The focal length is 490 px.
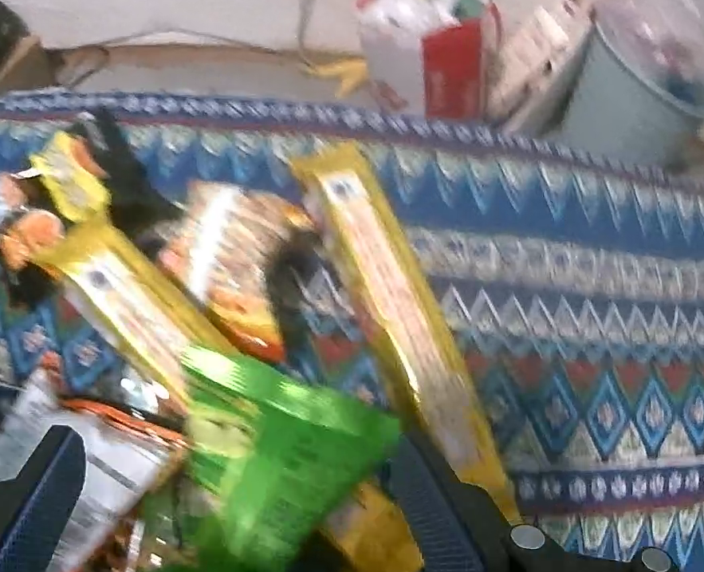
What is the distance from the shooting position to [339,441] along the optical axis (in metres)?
0.157

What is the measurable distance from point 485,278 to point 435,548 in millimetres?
203

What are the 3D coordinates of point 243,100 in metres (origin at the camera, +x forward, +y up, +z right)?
(0.288, 0.116, -0.063)

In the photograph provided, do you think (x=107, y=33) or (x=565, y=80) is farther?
(x=107, y=33)

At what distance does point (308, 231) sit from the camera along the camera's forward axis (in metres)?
0.246

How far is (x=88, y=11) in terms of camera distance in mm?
751

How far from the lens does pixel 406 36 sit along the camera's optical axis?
56.9cm

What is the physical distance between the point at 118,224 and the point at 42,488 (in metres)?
0.198

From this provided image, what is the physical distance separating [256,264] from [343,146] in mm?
108

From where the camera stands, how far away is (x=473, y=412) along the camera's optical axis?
21.0 cm

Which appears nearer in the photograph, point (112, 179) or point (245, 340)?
point (245, 340)

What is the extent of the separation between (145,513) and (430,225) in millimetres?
209

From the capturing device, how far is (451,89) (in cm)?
65.2

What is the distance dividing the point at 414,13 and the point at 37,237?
21.38 inches

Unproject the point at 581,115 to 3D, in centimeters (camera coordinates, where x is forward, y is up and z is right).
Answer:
(71.5, 27.5, 39.0)

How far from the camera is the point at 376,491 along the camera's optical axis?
191 millimetres

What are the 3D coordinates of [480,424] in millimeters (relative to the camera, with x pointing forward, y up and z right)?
(209, -60, 59)

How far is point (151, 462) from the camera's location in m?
0.167

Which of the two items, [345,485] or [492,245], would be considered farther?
[492,245]

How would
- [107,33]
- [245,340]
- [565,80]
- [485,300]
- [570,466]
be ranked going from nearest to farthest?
[245,340] < [570,466] < [485,300] < [565,80] < [107,33]

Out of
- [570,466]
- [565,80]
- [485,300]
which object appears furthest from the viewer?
[565,80]

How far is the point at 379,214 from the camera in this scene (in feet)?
0.800

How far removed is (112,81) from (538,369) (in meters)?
0.921
